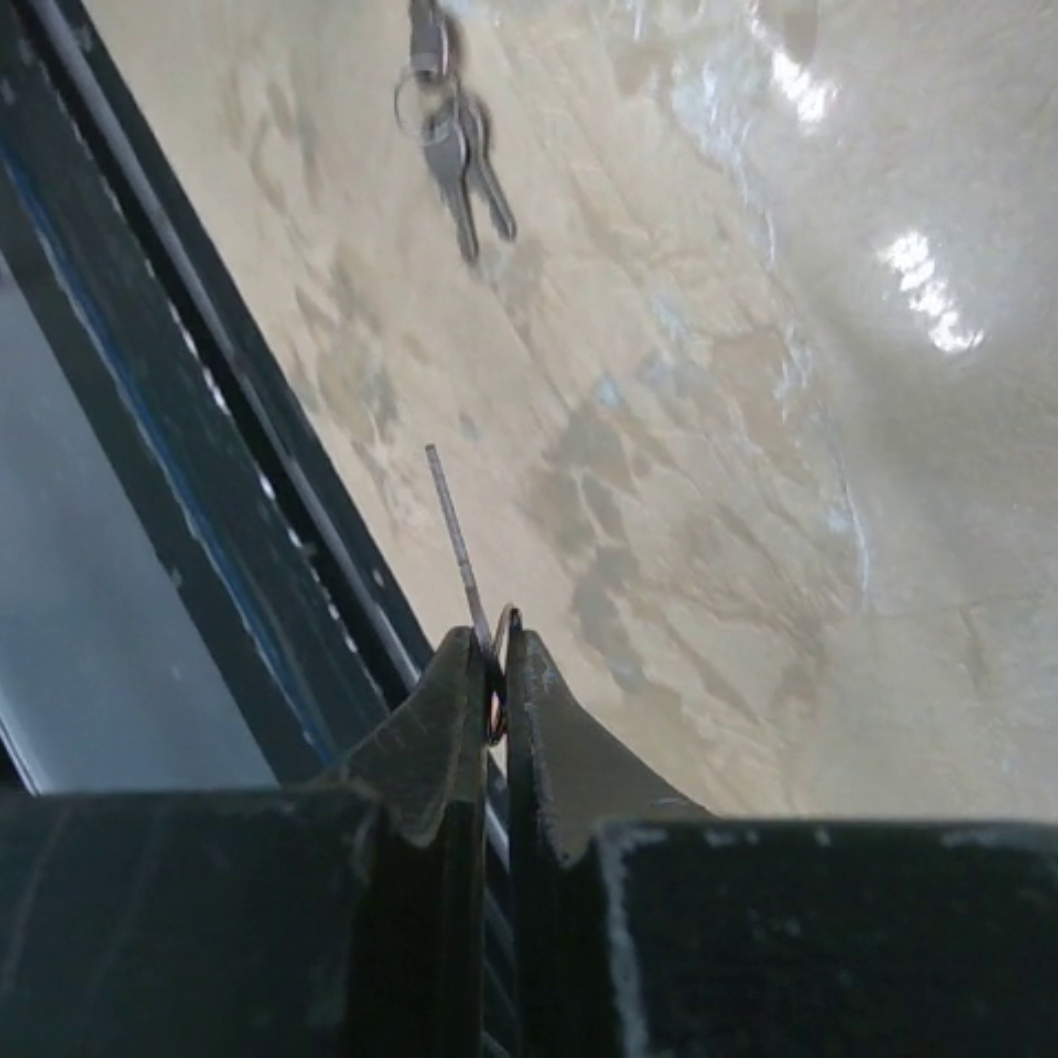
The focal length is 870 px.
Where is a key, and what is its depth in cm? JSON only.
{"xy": [448, 148], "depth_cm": 23.5}
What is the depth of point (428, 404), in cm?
27.5
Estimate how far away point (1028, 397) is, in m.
0.165
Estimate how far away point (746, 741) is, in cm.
23.7
